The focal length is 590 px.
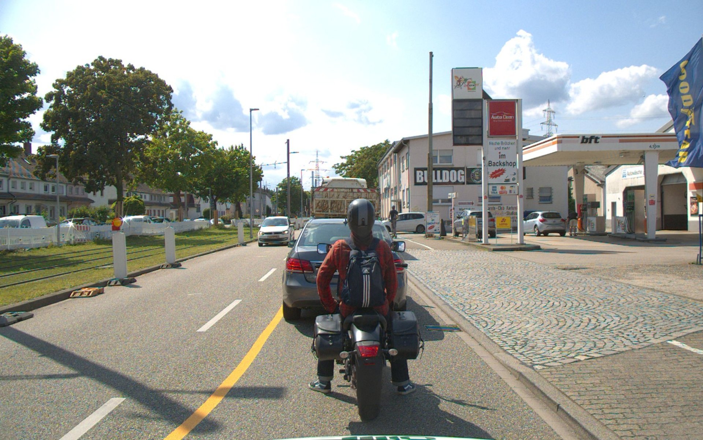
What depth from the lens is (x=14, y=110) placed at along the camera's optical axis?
24.8 meters

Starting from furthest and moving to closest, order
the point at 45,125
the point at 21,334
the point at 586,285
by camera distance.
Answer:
the point at 45,125 > the point at 586,285 > the point at 21,334

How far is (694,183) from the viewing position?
123 ft

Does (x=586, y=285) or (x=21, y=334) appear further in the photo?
(x=586, y=285)

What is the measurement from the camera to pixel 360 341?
4.61m

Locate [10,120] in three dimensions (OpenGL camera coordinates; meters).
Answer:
(-15.20, 4.02, -25.92)

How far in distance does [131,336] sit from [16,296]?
538 centimetres

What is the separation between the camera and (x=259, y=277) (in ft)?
47.8

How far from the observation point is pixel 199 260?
20684 mm

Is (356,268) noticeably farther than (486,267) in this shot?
No

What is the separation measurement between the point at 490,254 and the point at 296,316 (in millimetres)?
13873

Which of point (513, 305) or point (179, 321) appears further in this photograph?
point (513, 305)

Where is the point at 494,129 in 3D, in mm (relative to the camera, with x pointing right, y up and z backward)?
(5943, 3576, -25636)

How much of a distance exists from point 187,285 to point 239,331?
586cm

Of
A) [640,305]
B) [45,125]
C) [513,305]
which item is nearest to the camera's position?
[640,305]

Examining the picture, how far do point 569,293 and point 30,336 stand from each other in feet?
28.8

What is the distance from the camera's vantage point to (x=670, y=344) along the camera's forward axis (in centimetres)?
665

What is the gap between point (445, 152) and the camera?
49.9m

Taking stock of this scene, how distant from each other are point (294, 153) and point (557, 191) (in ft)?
97.3

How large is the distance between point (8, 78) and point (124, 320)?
19.2 m

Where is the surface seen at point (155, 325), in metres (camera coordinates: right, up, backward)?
(-2.93, -1.51, -8.58)

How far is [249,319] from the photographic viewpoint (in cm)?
888

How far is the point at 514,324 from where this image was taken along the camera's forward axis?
8.17m
